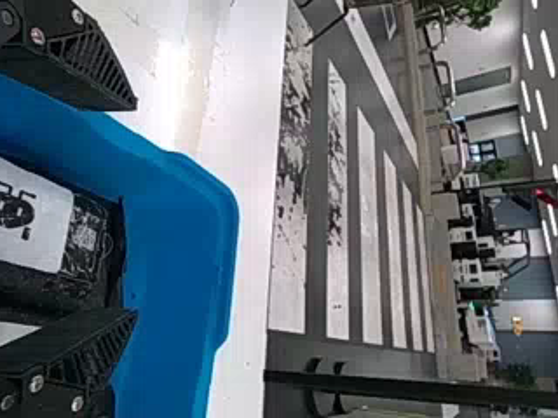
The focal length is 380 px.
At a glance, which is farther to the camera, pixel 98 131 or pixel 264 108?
pixel 264 108

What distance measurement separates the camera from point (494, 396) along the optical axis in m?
1.15

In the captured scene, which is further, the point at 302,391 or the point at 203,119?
the point at 302,391

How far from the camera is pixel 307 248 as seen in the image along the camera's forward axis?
7.629 feet

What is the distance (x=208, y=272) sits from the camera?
11.41 inches

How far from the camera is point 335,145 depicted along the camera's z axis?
3036 mm

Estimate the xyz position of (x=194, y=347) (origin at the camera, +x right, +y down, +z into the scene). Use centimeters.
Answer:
(-6.1, 10.0, 27.0)

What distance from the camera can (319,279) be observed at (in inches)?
95.11

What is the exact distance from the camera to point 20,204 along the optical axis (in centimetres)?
21.0

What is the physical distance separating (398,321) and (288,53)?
2880 mm

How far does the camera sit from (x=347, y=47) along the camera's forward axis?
12.305 feet

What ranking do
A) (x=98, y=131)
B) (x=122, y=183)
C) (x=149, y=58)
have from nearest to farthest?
(x=98, y=131), (x=122, y=183), (x=149, y=58)

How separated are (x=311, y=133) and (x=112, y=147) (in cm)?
247.8

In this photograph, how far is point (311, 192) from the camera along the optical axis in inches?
98.25

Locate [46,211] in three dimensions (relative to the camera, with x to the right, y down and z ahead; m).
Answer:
(-0.140, 0.002, 0.223)

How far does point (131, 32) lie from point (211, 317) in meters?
0.26

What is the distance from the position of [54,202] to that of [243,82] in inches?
12.87

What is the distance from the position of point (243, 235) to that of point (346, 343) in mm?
2443

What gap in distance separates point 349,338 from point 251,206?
2.50 metres

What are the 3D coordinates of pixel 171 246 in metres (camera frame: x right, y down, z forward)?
(-0.086, 0.030, 0.302)

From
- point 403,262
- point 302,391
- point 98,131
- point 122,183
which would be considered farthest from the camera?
point 403,262

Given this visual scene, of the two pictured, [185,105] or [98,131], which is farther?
[185,105]

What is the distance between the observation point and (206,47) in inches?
17.15
